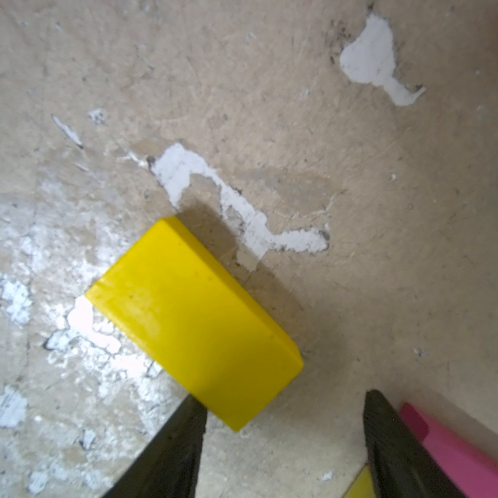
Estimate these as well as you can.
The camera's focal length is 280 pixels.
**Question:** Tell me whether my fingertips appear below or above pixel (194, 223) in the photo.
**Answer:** below

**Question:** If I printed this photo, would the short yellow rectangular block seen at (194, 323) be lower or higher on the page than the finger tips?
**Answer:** higher

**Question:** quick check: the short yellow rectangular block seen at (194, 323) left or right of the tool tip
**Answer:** left

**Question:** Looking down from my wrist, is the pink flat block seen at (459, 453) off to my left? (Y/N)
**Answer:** N

